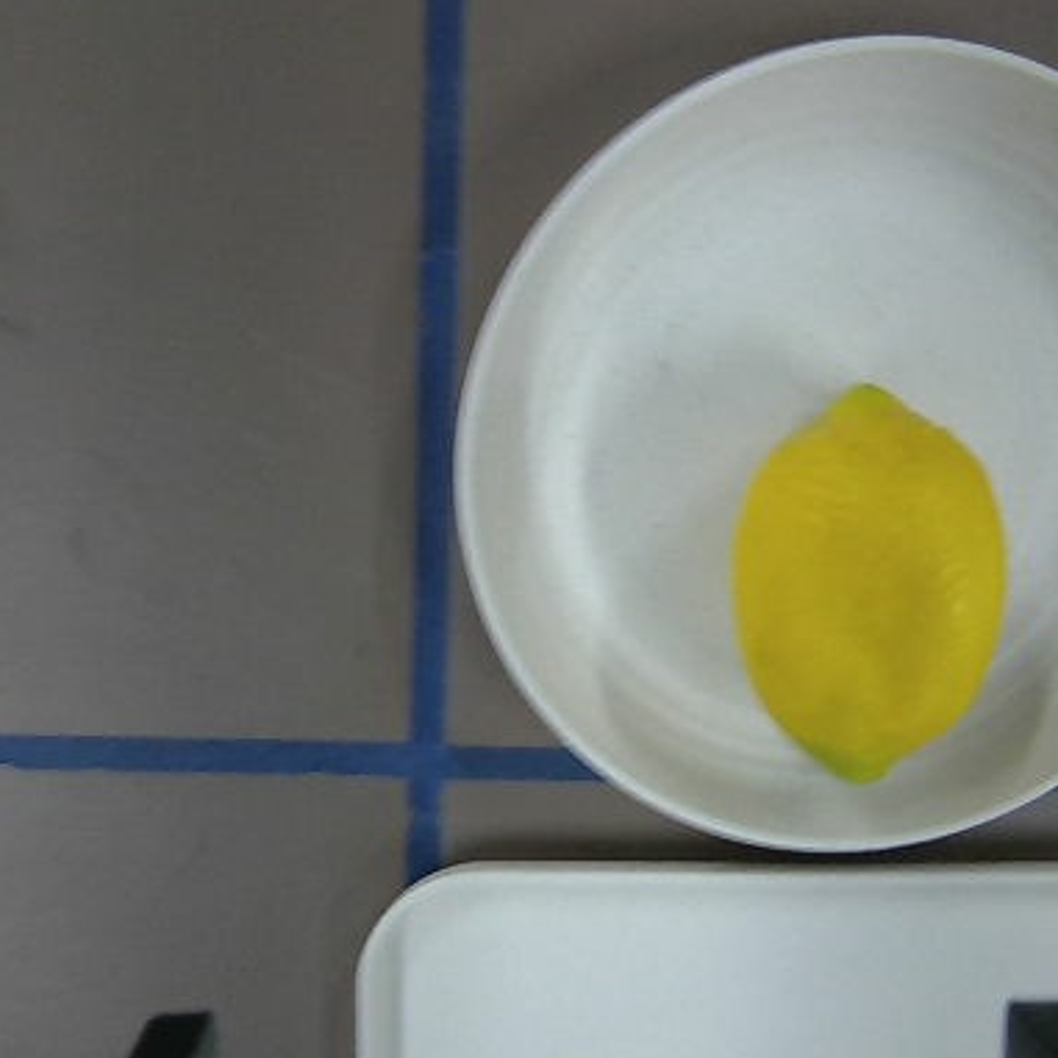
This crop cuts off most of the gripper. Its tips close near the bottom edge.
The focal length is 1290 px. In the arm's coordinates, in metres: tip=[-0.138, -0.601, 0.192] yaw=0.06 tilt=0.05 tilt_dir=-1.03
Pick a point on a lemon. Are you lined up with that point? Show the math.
Lemon: at (870, 570)
Going straight down, the gripper lands at: (541, 698)
Gap right in the image ≈ 0.073 m
Gap up in the image ≈ 0.036 m
Image right, in the arm's axes = (cos(yaw), sin(yaw)) = (cos(0.06), sin(0.06)) = (0.998, 0.060)
Image up, in the arm's axes = (-sin(yaw), cos(yaw)) = (-0.060, 0.998)
Move = gap right × image right + gap up × image up = 0.073 × (0.998, 0.060) + 0.036 × (-0.060, 0.998) = (0.071, 0.040) m
Target = tip + move = (-0.138, -0.601) + (0.071, 0.040) = (-0.067, -0.561) m
Length of the move = √(0.071² + 0.040²) = 0.081 m
Lined up (within 0.02 m)? 0.081 ≥ 0.02, so no
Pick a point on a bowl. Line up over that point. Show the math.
Bowl: at (920, 217)
Going straight down, the gripper lands at: (541, 698)
Gap right in the image ≈ 0.099 m
Gap up in the image ≈ 0.117 m
Image right, in the arm's axes = (cos(yaw), sin(yaw)) = (cos(0.06), sin(0.06)) = (0.998, 0.060)
Image up, in the arm's axes = (-sin(yaw), cos(yaw)) = (-0.060, 0.998)
Move = gap right × image right + gap up × image up = 0.099 × (0.998, 0.060) + 0.117 × (-0.060, 0.998) = (0.092, 0.123) m
Target = tip + move = (-0.138, -0.601) + (0.092, 0.123) = (-0.046, -0.478) m
Length of the move = √(0.092² + 0.123²) = 0.154 m
Lined up already (within 0.02 m)? 0.154 ≥ 0.02, so no
